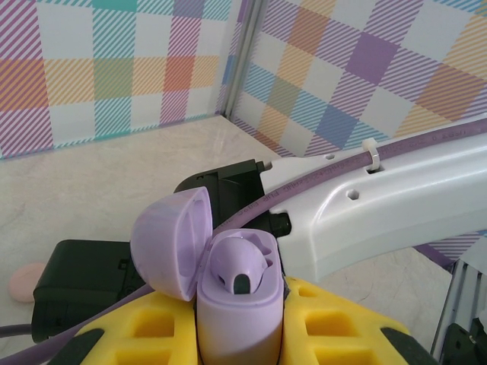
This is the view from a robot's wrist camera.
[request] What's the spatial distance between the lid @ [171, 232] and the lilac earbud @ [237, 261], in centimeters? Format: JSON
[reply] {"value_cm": 1.6}
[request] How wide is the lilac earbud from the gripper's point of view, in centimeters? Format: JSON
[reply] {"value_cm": 1.3}
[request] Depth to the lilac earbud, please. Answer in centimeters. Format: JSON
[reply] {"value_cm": 6.4}
